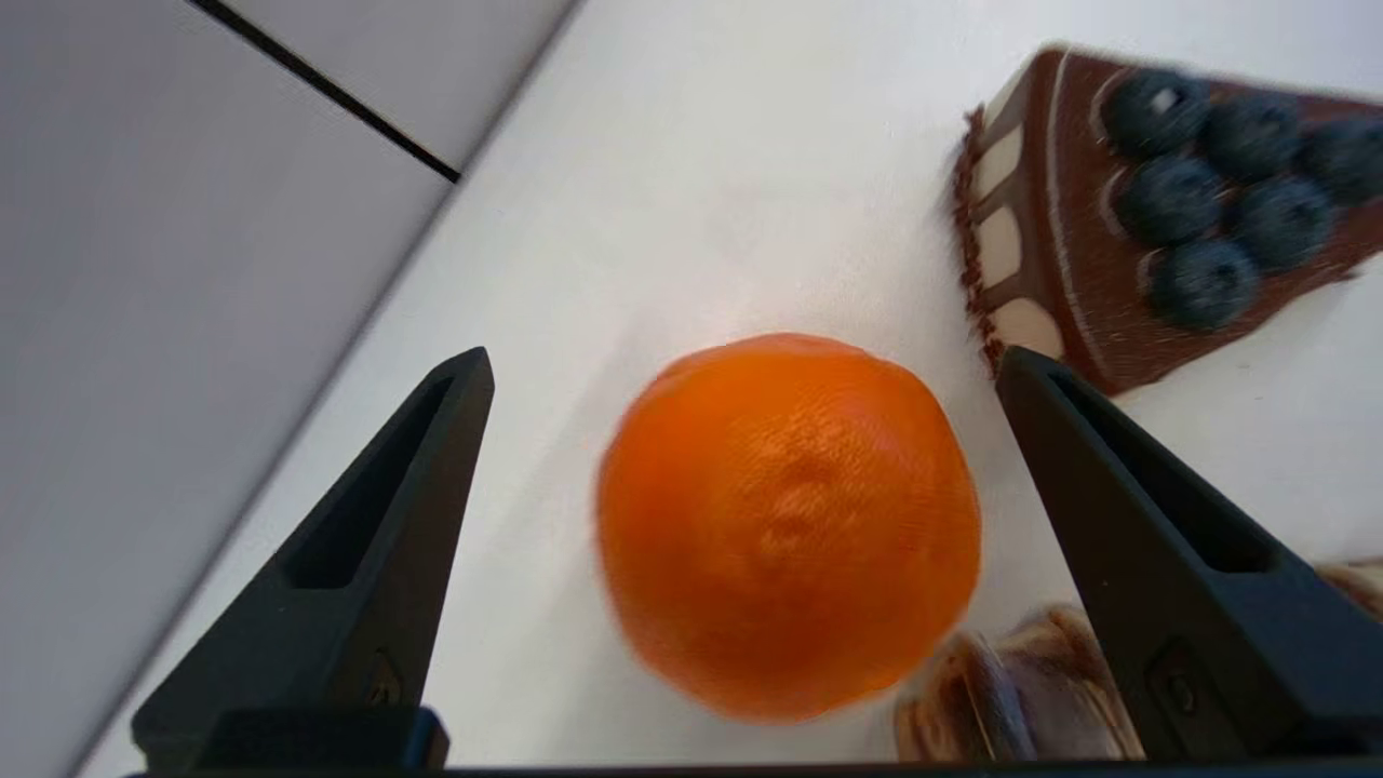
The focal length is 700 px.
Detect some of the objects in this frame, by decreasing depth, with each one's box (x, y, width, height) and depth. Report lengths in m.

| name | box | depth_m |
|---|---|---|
| brown pastry | [895, 559, 488, 205] | 0.141 |
| chocolate cake slice | [954, 49, 429, 345] | 0.128 |
| orange fruit | [596, 334, 384, 389] | 0.109 |

